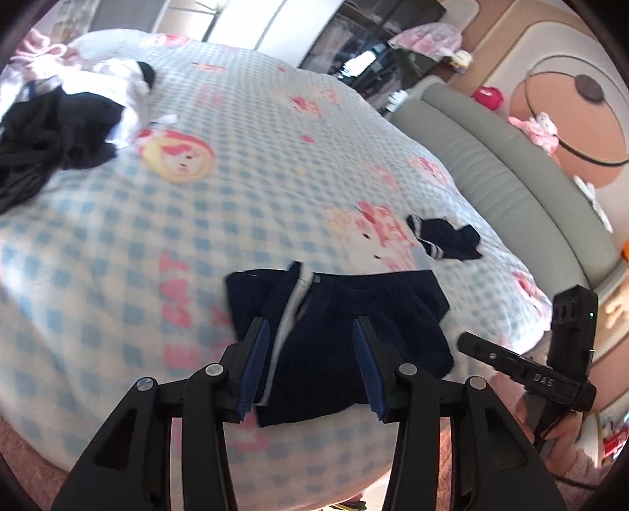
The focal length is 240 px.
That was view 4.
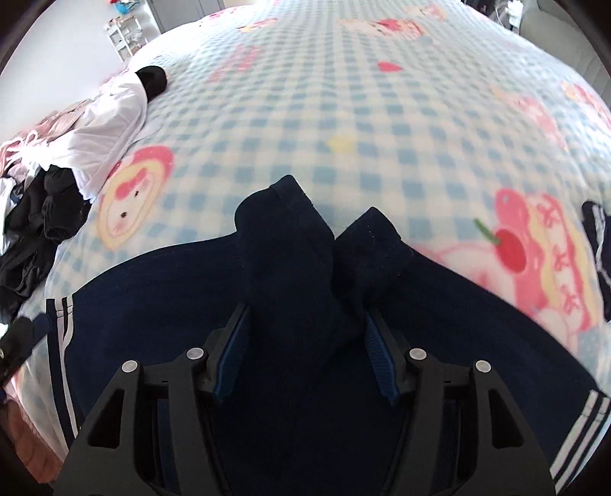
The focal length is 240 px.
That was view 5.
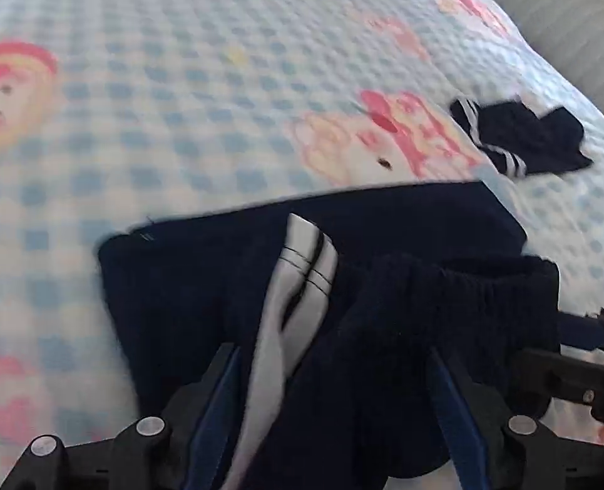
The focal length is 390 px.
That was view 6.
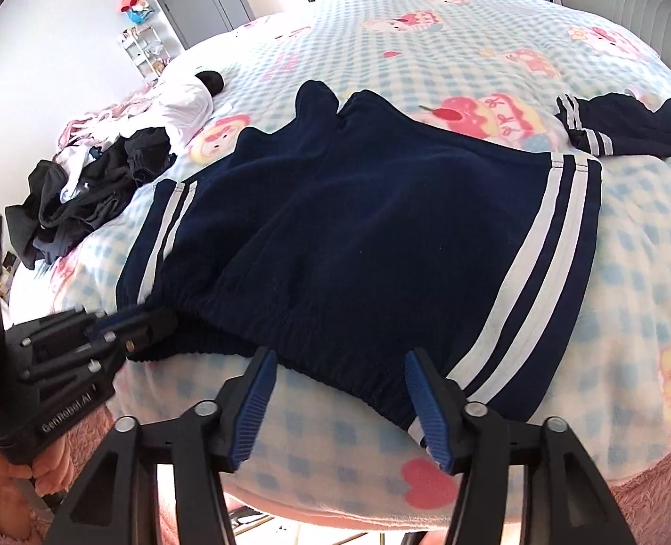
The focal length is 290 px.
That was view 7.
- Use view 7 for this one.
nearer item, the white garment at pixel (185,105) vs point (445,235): Point (445,235)
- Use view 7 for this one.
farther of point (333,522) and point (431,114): Point (431,114)
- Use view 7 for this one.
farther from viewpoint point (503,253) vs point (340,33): Point (340,33)
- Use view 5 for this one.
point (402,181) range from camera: 5.4in
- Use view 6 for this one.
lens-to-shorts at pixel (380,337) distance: 4.6in
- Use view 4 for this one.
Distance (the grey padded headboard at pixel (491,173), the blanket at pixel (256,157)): 38.5in
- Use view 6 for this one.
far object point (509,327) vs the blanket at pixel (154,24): The blanket at pixel (154,24)
